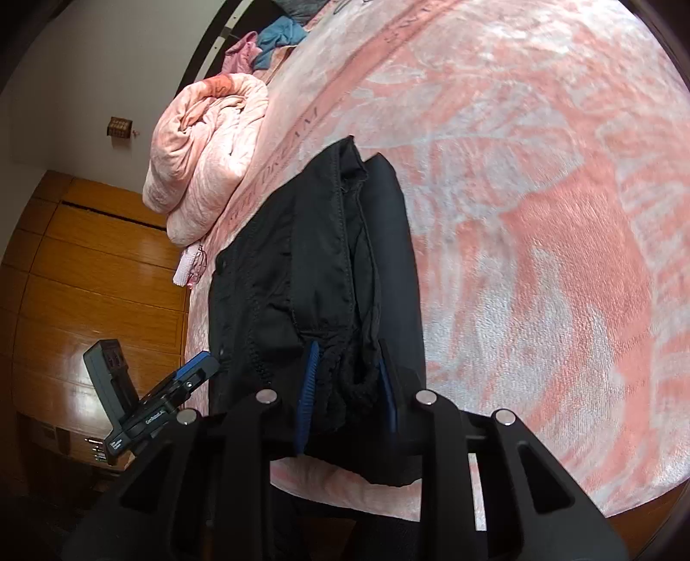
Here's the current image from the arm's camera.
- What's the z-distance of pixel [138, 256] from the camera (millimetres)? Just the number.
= 1858
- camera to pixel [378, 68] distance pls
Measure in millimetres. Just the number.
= 273
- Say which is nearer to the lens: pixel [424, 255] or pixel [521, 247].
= pixel [521, 247]
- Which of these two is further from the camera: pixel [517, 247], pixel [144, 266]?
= pixel [144, 266]
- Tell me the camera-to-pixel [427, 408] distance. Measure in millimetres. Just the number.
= 72
